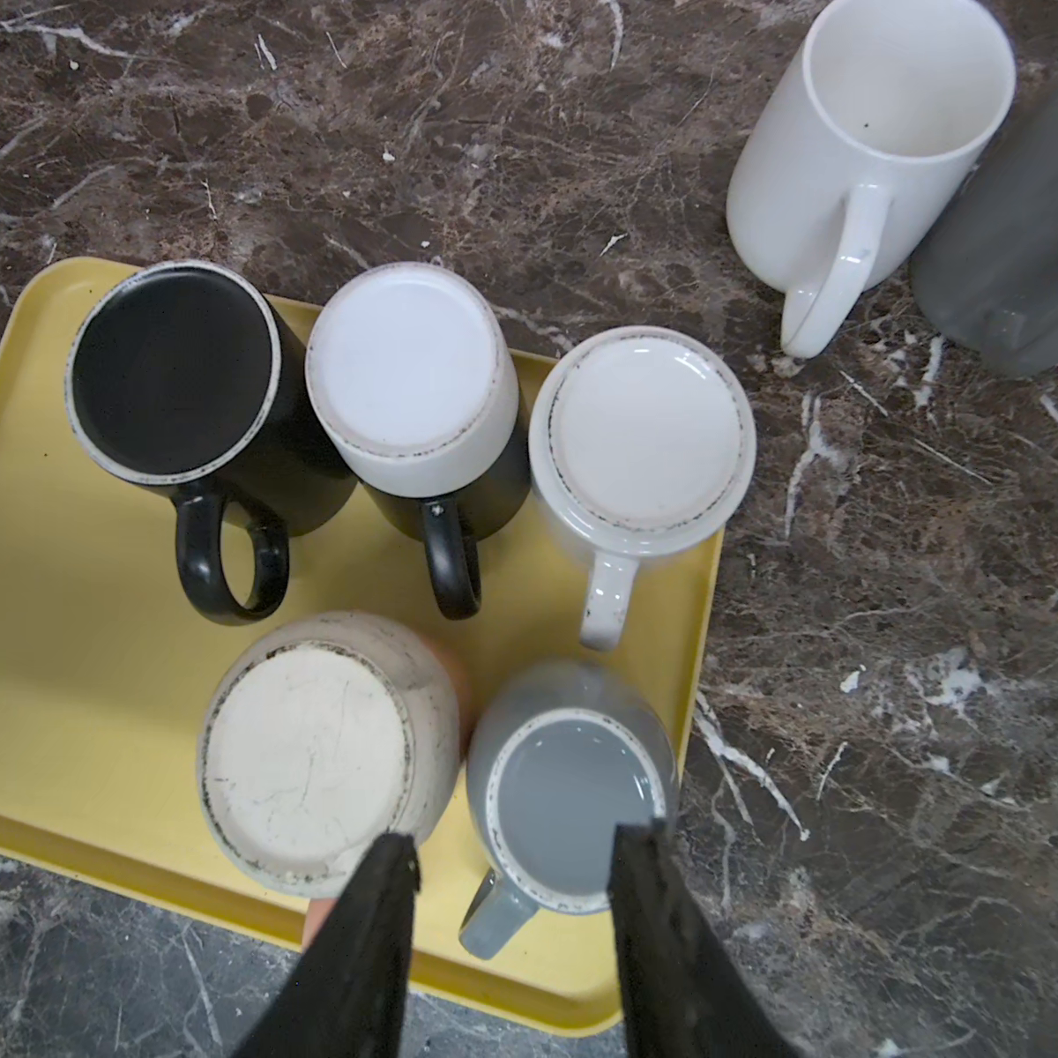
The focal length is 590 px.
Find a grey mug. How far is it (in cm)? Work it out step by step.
Pixel: (569, 796)
Opposite edges: (470, 807), (670, 814)
Size in pixels = √((670 - 470)² + (814 - 807)²) = 200 px
Physical size ≈ 5.8 cm
Depth = focal length × physical size / size in pixels = 590 × 5.8 / 200 = 17.1 cm
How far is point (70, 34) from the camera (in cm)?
36.2
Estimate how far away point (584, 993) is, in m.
0.25
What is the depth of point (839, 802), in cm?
26.4
